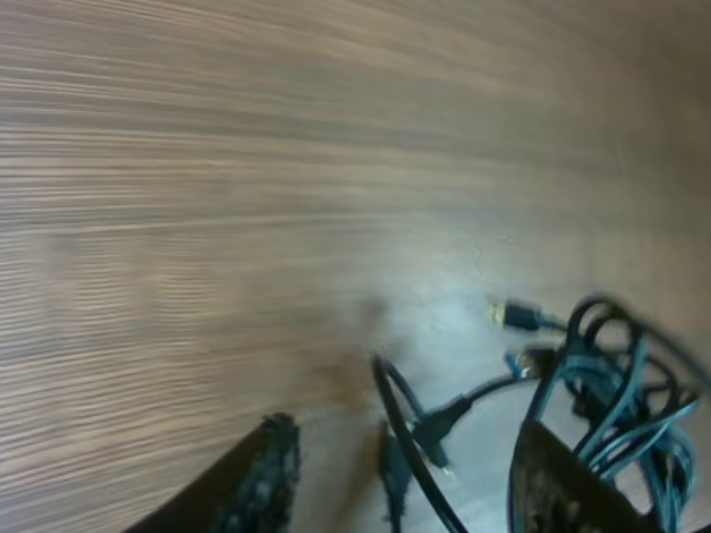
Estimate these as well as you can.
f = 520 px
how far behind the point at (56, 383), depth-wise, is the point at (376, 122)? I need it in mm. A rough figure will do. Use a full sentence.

From the camera, the point at (376, 122) is more distant than the point at (56, 383) by 91 mm.

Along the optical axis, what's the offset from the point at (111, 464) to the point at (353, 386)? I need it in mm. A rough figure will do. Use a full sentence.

The additional distance from the camera to the point at (353, 386), beyond the point at (111, 464), is 61 mm.

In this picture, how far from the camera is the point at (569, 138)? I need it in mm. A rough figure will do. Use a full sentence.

The point at (569, 138) sits 416 mm from the camera.

